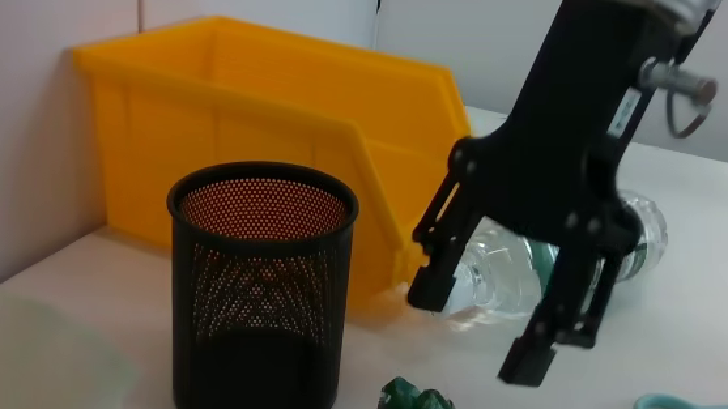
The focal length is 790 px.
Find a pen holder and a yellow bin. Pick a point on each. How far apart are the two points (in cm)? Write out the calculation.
Pen holder: pixel (260, 228), depth ~ 39.2 cm
Yellow bin: pixel (208, 90), depth ~ 42.8 cm
Offset across the image ~ 8.0 cm
Depth offset = 42.8 - 39.2 = 3.6 cm
Straight-line distance = sqrt(offset across the image**2 + depth offset**2) = sqrt(8.0**2 + 3.6**2) = 8.8 cm
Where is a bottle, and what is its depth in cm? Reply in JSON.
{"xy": [502, 276], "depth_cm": 45.0}
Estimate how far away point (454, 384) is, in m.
0.415
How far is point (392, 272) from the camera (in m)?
0.426
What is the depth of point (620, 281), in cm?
53.6
